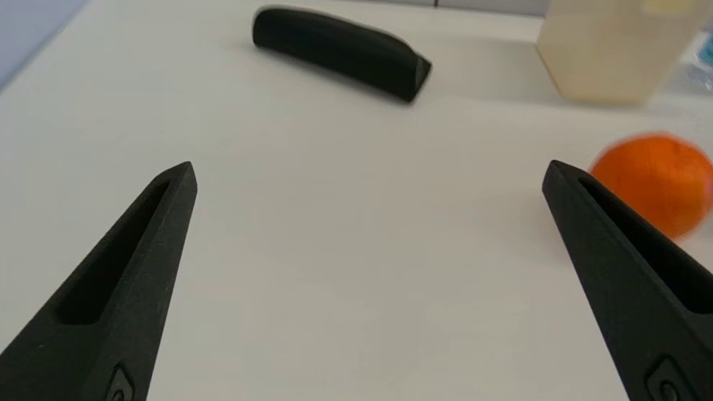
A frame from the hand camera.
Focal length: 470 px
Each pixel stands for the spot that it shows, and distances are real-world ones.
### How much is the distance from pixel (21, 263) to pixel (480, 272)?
11.5 inches

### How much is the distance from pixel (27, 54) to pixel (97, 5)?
4.7 inches

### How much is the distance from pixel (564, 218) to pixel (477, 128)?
12.2 inches

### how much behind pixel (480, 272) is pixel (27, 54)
4.7 inches

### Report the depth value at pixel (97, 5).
20.2 inches

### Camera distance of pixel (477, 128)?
16.2 inches

